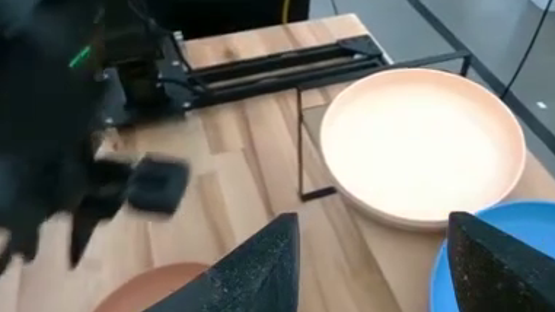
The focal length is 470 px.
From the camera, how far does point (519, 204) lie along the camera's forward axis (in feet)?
1.185

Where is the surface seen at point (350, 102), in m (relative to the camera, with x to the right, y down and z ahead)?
(0.075, -0.054, 0.473)

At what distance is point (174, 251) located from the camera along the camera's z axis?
1.853ft

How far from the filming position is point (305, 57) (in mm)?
794

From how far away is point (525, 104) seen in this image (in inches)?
80.38

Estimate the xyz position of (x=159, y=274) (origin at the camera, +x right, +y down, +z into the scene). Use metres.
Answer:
(-0.126, 0.130, 0.538)

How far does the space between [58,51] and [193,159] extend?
17.50 inches

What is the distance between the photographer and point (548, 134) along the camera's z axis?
6.216 feet

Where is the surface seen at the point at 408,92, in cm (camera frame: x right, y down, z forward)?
(14.1, -6.8, 49.1)

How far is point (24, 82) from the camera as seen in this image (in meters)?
0.223

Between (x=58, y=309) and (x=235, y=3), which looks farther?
(x=235, y=3)

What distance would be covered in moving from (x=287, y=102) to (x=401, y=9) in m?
2.116

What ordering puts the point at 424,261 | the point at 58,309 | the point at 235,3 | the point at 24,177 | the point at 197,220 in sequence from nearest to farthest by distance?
1. the point at 24,177
2. the point at 424,261
3. the point at 58,309
4. the point at 197,220
5. the point at 235,3

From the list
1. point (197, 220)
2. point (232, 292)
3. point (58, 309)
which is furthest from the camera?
point (197, 220)

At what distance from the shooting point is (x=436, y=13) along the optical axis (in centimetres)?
255.7

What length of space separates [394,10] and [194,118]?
2.160m

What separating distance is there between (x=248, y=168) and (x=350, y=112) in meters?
0.217

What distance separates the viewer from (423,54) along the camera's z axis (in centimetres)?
229.2

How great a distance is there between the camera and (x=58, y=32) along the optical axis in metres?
0.221

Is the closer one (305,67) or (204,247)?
(204,247)

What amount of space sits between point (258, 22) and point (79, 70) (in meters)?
1.528

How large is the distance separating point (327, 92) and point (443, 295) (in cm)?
46.8
